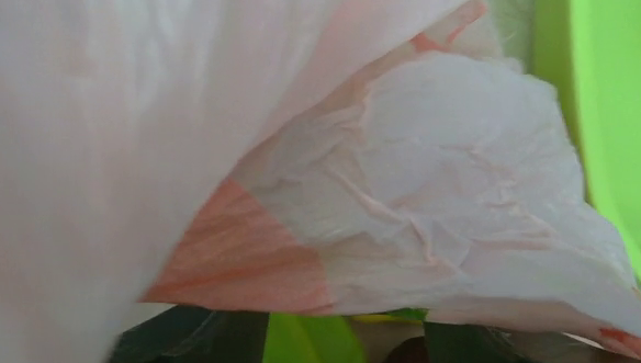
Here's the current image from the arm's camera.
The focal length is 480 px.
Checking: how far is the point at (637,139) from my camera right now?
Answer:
25.9 centimetres
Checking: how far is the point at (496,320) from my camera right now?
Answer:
8.7 centimetres
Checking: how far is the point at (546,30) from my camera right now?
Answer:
21.9 centimetres
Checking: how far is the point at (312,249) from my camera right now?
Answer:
10.0 centimetres
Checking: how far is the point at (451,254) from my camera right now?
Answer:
9.5 centimetres
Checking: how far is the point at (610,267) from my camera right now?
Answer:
9.4 centimetres
